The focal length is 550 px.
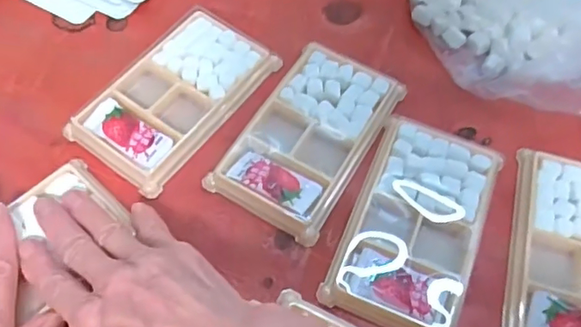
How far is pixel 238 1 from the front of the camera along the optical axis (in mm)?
432

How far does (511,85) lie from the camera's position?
1.239 ft

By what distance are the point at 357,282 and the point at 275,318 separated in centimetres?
8.8

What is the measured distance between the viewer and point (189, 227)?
337 millimetres

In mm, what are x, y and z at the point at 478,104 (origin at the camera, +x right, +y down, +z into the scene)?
(131, -41, 385)

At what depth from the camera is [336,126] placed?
365 millimetres

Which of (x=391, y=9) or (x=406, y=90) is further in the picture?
(x=391, y=9)

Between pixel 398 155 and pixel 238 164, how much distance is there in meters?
0.103

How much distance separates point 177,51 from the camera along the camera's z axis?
389 millimetres

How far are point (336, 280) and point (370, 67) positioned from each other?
0.533 ft

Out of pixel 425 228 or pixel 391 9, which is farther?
pixel 391 9

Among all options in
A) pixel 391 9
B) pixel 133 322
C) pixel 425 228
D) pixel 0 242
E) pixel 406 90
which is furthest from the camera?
pixel 391 9

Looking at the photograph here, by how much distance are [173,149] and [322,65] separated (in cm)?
12.1

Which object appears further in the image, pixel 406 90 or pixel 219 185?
pixel 406 90

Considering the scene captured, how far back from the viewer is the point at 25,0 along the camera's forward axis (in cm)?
42.6

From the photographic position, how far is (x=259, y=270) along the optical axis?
1.069 feet

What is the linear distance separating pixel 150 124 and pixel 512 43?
0.263 metres

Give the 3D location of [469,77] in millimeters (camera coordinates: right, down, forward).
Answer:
(128, -62, 394)

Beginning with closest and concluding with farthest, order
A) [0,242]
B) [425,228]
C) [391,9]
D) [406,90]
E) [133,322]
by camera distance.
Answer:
1. [133,322]
2. [0,242]
3. [425,228]
4. [406,90]
5. [391,9]

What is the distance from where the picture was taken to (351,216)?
1.124 ft

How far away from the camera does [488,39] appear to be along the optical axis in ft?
1.333

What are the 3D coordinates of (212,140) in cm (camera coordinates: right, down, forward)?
(-5.2, -1.5, 36.7)

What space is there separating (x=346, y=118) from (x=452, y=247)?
0.107m
